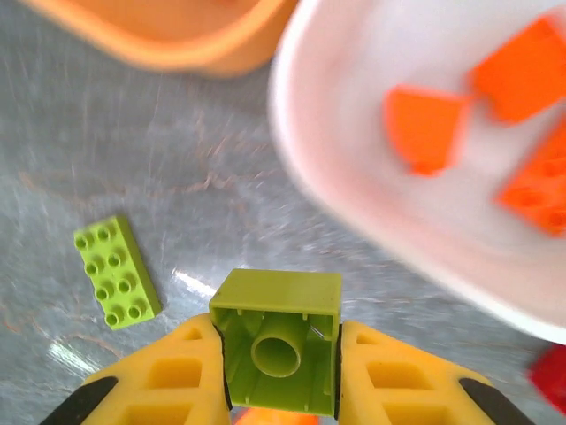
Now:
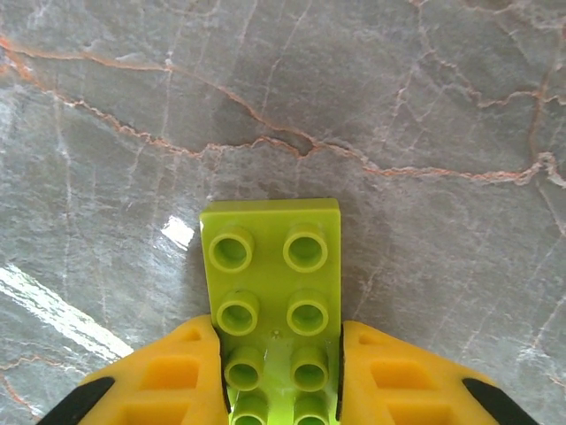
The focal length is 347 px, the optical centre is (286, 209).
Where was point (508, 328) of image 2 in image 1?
[228, 255]
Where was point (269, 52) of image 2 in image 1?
[103, 160]
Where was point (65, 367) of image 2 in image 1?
[55, 309]
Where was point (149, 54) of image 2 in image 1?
[66, 170]
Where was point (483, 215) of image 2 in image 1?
[196, 204]
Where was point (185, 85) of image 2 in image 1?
[79, 178]
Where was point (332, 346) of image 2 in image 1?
on the gripper
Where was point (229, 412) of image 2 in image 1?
on the gripper
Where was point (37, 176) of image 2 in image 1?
[37, 222]
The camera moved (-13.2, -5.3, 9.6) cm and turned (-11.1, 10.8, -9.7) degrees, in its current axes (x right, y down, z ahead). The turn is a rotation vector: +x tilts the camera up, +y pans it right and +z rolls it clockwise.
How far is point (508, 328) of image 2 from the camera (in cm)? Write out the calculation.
Same point in image 1: (228, 255)
Lens distortion: small
With the camera's turn undone = (228, 255) rotated by (11.1, -10.8, 9.7) degrees = (157, 172)
Shift in x = 157 - 508 = -351 px
Pixels from centre = 157 - 286 = -129 px
Depth = (focal length * move right - pixels from centre * move ahead) / shift = (347 * (-13.2) - (-129) * 9.6) / (-351) = (-4580.4 - (-1238.4)) / (-351) = -3342 / (-351) = 9.5 cm
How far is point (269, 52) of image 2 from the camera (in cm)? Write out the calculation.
Same point in image 1: (103, 160)
Lens distortion: small
With the camera's turn undone = (103, 160) rotated by (11.1, -10.8, 9.7) degrees = (14, 34)
Shift in x = 14 - 269 = -255 px
Pixels from centre = 14 - 286 = -272 px
Depth = (focal length * move right - pixels from centre * move ahead) / shift = (347 * (-13.2) - (-272) * 9.6) / (-255) = (-4580.4 - (-2611.2)) / (-255) = -1969.2 / (-255) = 7.7 cm
